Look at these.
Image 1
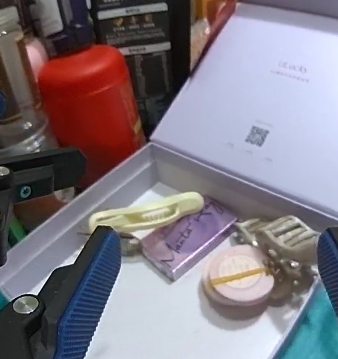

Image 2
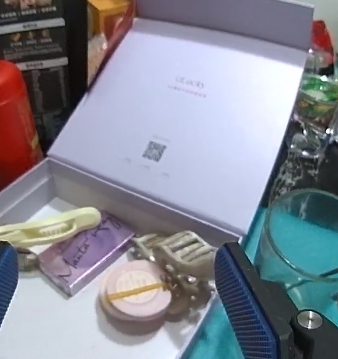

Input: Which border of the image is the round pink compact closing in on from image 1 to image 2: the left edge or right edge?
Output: Left edge.
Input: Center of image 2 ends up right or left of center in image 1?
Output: Right.
